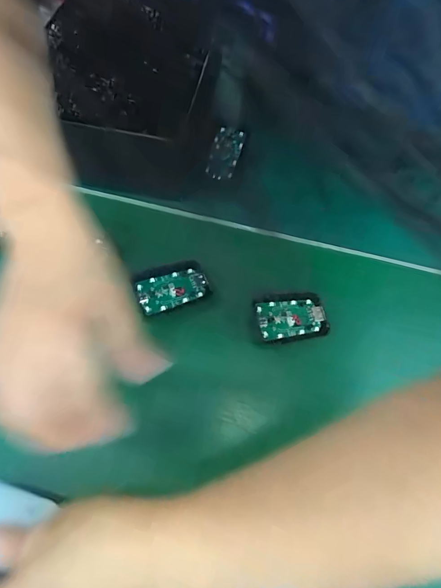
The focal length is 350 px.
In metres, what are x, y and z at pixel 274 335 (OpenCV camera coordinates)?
(0.044, 0.030, 0.302)

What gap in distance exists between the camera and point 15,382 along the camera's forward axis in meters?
0.195

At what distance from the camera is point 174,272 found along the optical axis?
0.321 meters

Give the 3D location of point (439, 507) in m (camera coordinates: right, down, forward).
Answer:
(0.089, 0.085, 0.160)

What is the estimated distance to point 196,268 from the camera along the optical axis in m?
0.330

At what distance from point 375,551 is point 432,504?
0.033 meters

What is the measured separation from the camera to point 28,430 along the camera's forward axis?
19.4cm

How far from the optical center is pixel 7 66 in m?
0.198

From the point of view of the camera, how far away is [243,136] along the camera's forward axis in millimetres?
358

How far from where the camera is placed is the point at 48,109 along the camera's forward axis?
0.215 meters

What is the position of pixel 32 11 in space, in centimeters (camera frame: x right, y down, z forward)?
(-13.4, -20.2, 21.5)

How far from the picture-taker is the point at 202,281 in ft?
1.066

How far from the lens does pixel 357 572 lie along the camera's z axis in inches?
6.69
